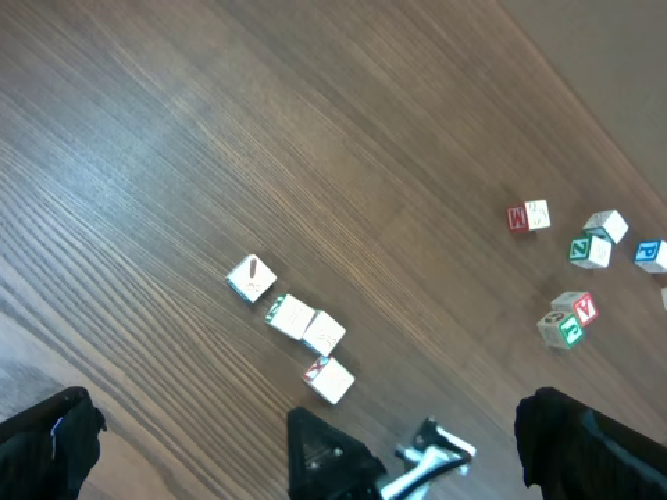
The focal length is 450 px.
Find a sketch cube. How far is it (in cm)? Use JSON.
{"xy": [560, 328], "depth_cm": 48.4}
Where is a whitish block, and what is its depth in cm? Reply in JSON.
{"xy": [330, 379], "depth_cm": 39.7}
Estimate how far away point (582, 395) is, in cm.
52.2
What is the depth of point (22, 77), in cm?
36.7
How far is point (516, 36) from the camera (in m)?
0.536
